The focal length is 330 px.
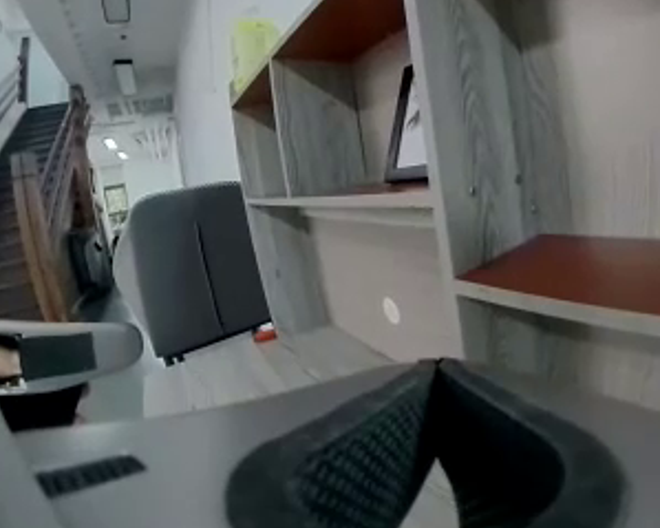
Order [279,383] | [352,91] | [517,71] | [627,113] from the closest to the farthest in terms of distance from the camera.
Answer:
[627,113]
[517,71]
[352,91]
[279,383]

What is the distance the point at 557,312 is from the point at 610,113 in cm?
17.4

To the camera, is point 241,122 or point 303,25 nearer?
point 303,25

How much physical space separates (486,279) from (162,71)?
464.3 cm

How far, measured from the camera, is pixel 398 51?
1.248 feet

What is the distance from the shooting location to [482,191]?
0.753ft

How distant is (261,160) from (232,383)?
1.555ft

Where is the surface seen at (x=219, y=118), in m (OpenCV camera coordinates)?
(-0.548, -0.655, 1.518)

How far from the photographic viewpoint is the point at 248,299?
96.7cm

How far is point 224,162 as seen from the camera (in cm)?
161.0

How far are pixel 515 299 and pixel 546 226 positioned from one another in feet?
0.443

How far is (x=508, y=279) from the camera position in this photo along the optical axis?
0.200 metres

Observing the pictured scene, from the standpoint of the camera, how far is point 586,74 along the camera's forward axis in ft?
0.603

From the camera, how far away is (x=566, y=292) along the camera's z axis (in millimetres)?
159

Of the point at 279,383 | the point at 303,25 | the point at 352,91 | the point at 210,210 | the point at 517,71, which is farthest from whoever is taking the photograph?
the point at 210,210

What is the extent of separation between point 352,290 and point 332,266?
0.082 metres

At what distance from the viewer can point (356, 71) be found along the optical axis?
0.477 meters

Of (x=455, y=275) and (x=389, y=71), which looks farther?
(x=389, y=71)

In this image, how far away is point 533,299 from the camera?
0.559 ft

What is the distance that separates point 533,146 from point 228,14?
137.8 cm

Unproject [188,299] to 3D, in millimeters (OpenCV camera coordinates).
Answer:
(-360, 94, 886)

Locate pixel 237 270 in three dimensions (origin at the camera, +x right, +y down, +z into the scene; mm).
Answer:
(-245, 20, 924)

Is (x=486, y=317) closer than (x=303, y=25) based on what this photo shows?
Yes
